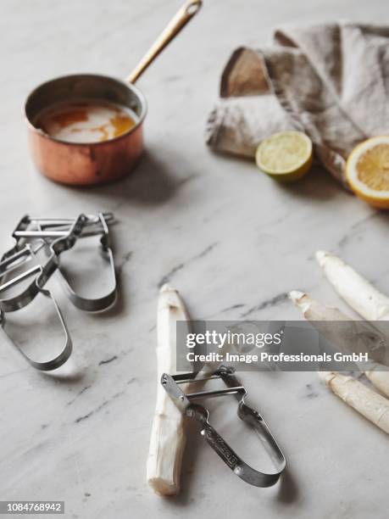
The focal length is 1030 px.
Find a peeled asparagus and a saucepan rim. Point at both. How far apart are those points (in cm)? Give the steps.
Peeled asparagus: pixel (165, 406), depth ~ 76.4 cm
Saucepan rim: pixel (96, 142), depth ~ 90.1 cm
Gap across the image ~ 22.1 cm
Depth gap = 90.1 - 76.4 = 13.7 cm
Total distance = sqrt(gap across the image**2 + depth gap**2) = sqrt(22.1**2 + 13.7**2) = 26.0 cm
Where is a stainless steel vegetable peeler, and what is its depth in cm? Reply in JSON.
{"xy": [214, 435], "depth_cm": 74.5}
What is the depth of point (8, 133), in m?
0.991
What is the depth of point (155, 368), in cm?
80.3
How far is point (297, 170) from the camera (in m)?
0.929
